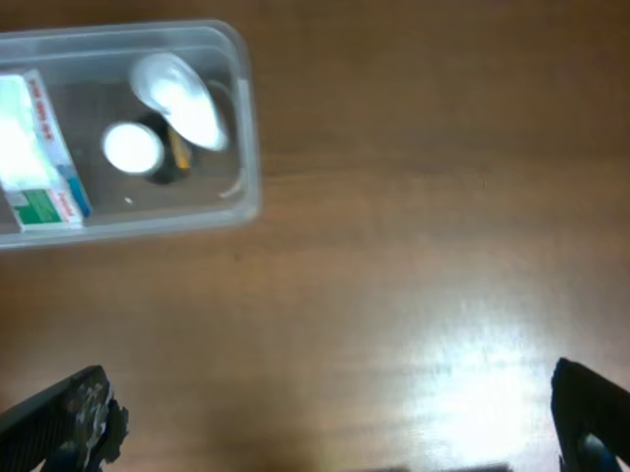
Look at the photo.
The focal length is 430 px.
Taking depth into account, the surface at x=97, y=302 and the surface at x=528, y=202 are 16.4 inches apart.
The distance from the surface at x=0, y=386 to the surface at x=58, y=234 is 6.4 inches.
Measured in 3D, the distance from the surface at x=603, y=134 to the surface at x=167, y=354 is 18.3 inches.
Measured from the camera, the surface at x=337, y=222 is 15.6 inches away.
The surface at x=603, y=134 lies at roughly 15.7 inches from the camera.
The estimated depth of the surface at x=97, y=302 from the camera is 15.5 inches.
